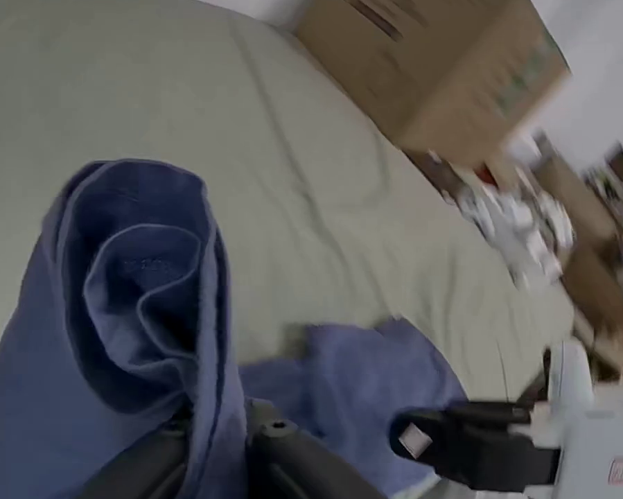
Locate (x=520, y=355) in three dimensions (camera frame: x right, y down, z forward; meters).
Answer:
(0.386, 0.188, 0.647)

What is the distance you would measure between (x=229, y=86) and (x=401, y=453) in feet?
2.02

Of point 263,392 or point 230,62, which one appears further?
point 230,62

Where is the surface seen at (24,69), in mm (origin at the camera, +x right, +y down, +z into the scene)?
(-365, -242, 385)

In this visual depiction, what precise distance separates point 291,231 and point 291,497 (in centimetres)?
41.6

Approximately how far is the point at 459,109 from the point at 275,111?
0.52 meters

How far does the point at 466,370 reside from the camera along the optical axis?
51.5cm

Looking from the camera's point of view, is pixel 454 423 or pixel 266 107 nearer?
pixel 454 423

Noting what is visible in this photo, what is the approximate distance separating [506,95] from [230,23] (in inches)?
30.27

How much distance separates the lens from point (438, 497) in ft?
1.16

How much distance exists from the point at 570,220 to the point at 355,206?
1470 millimetres

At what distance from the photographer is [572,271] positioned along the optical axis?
150.6 centimetres

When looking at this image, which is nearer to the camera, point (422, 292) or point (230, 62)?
point (422, 292)

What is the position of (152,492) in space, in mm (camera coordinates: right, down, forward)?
(-29, 49, 64)

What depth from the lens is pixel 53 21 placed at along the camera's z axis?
491mm

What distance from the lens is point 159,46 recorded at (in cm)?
61.3

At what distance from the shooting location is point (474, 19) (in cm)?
74.9

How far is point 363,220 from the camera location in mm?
596

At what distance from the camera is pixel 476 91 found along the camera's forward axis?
896 mm

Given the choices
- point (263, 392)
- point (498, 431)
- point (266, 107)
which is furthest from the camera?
point (266, 107)

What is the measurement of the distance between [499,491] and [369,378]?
0.592 ft

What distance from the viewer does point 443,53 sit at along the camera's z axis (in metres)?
0.81

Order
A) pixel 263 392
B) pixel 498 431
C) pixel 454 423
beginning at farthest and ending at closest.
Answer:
1. pixel 263 392
2. pixel 454 423
3. pixel 498 431
